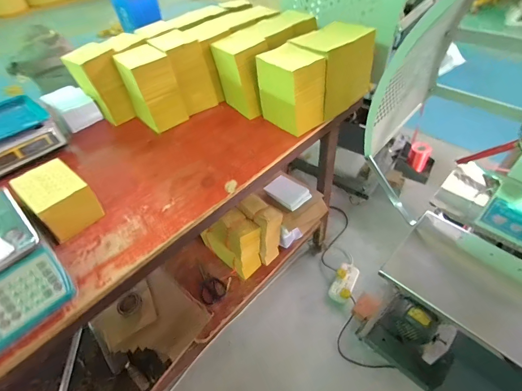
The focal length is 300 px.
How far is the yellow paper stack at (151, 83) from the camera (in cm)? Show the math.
Endpoints: (136, 46), (169, 129)
Real span ≈ 28.1 cm
Span in the image = √((169 - 136)² + (129 - 46)²) = 89 px
Distance = focal length · real span / span in the image = 300 · 28.1 / 89 = 94.7 cm
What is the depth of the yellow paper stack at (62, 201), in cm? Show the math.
Endpoints: (31, 169), (86, 228)
Real span ≈ 18.9 cm
Span in the image = √((86 - 31)² + (228 - 169)²) = 81 px
Distance = focal length · real span / span in the image = 300 · 18.9 / 81 = 70.0 cm
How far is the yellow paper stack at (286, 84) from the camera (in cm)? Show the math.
Endpoints: (290, 43), (290, 134)
Real span ≈ 26.6 cm
Span in the image = 134 - 43 = 91 px
Distance = focal length · real span / span in the image = 300 · 26.6 / 91 = 87.7 cm
